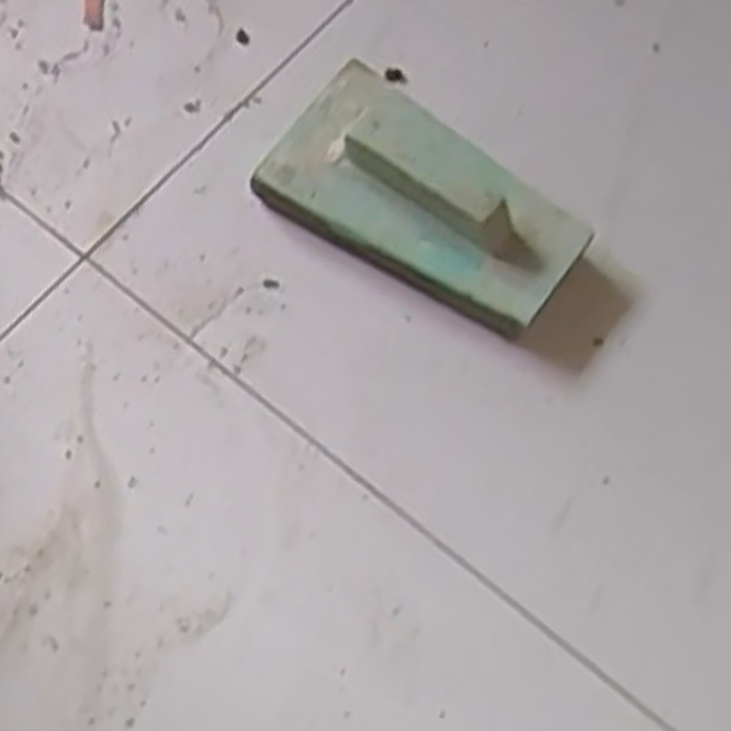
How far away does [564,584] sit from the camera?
49.6 centimetres

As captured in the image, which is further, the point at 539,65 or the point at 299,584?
the point at 539,65

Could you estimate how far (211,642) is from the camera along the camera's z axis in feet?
1.489

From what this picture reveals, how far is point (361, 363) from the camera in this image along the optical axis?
52.7 cm

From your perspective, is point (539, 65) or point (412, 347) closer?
point (412, 347)

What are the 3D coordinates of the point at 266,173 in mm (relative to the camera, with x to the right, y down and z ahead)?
(-49, -93, 534)

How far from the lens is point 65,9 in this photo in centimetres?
57.7

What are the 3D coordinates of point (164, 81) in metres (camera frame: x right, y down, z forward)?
(-0.106, -0.148, 0.570)

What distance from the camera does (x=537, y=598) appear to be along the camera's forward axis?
488mm

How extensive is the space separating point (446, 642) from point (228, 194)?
9.66 inches

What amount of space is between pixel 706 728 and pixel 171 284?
0.312 m

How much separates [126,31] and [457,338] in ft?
0.789

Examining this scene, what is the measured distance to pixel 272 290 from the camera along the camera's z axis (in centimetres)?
53.0

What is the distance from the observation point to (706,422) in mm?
523

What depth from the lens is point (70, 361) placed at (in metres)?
0.501

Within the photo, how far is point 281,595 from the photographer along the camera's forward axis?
46.6cm

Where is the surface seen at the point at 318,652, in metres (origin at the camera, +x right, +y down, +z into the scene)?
(-0.020, 0.124, 0.458)

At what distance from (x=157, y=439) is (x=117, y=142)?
163 mm

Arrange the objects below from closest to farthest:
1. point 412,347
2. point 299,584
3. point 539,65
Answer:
point 299,584 < point 412,347 < point 539,65

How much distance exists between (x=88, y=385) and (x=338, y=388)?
119 mm

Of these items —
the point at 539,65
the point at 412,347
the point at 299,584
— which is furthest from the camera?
the point at 539,65

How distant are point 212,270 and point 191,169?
0.199 ft
